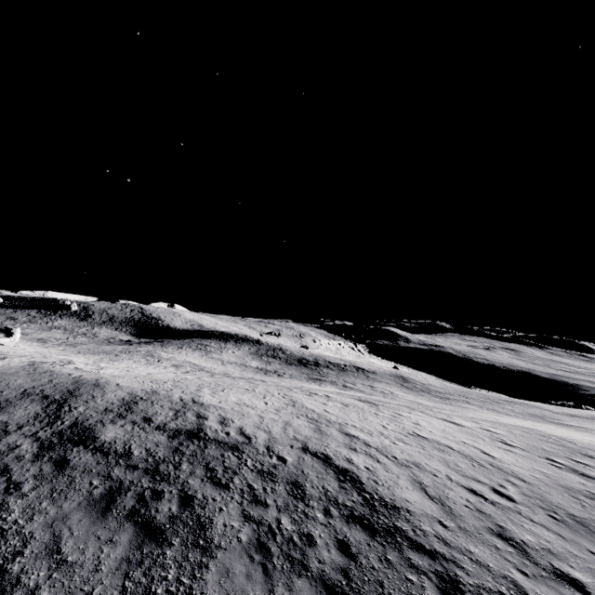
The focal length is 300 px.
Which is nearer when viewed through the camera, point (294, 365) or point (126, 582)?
point (126, 582)

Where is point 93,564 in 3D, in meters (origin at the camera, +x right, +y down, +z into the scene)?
(-4.04, 5.30, 5.89)

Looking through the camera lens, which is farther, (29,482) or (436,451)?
(436,451)

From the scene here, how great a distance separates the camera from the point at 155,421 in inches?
474

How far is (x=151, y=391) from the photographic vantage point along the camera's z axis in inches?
608

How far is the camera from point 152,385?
675 inches

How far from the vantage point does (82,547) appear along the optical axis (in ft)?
20.5

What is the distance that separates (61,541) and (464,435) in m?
17.4

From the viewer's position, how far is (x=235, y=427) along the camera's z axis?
41.2 feet

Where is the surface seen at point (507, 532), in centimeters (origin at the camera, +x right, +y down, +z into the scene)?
(583, 653, 827)

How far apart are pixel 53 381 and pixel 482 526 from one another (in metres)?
18.8

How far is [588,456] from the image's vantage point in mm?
16000

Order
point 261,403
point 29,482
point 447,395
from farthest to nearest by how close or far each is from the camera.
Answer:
point 447,395 > point 261,403 > point 29,482

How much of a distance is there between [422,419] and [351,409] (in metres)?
4.43

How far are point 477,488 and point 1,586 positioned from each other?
12715 millimetres

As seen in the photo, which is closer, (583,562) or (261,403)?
(583,562)

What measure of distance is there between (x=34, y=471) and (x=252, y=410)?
8.39 meters

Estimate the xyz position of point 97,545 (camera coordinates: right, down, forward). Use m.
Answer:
(-4.26, 5.26, 6.32)

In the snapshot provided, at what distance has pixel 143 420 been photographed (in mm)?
11984

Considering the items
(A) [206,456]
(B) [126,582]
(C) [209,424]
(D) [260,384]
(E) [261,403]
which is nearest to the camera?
(B) [126,582]

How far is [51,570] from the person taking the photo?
5.70 m

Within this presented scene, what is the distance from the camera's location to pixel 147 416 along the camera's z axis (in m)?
12.5

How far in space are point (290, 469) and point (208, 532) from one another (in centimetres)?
348
